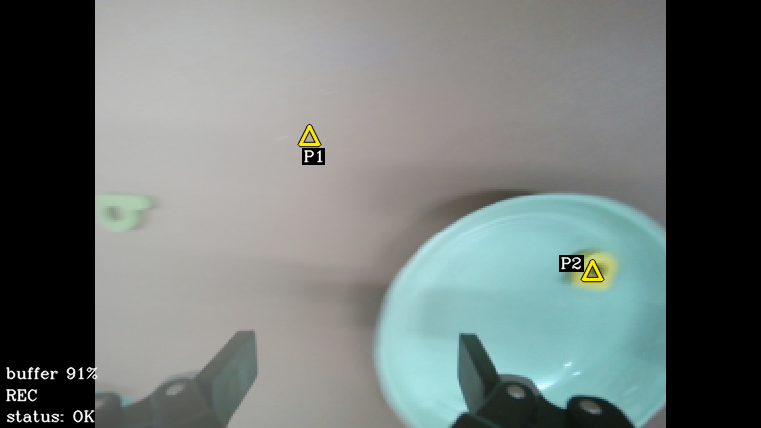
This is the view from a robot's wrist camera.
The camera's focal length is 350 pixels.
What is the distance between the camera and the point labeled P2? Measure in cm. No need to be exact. roughly 22 cm
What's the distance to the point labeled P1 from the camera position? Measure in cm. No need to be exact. roughly 21 cm
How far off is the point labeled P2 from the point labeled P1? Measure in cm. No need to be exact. roughly 20 cm
